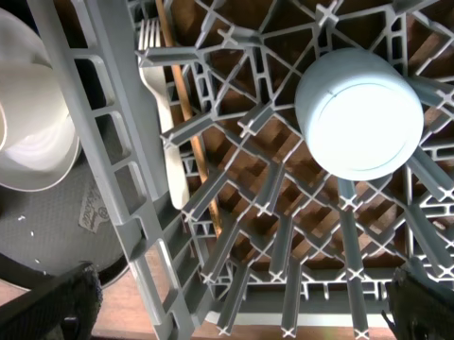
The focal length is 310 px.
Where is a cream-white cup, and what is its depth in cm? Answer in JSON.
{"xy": [6, 91], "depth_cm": 22.9}
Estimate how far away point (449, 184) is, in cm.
17.6
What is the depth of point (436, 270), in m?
0.194
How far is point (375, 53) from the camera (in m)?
0.224
